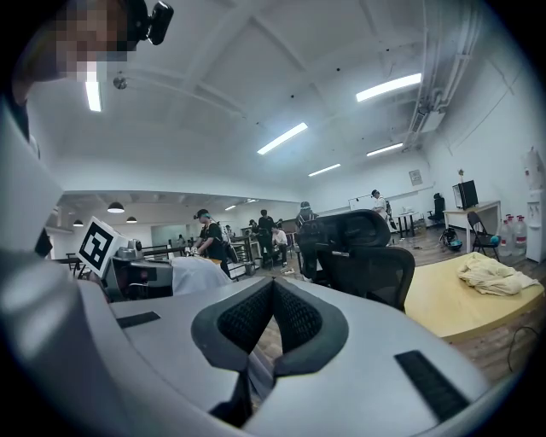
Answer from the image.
Input: Which is the more faraway one, the spot at pixel 256,267 or the chair at 368,255?
Output: the spot at pixel 256,267
Input: Work out how much farther the spot at pixel 271,195 lies from the camera than the spot at pixel 200,174 does.
Output: around 6.0 feet
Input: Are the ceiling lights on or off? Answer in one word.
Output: On
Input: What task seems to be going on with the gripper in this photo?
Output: No clear task can be made out, as the gripper isn't holding anything and faces a room with people in it.
Input: Camera distance of the spot at pixel 239,98?
Output: around 6.8 feet
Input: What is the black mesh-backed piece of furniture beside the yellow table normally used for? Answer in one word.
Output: Sitting
Input: Estimate how far from the lens the spot at pixel 206,113 is.
Output: around 7.4 feet
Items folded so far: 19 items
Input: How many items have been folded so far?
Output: So far, 19 items have been folded.
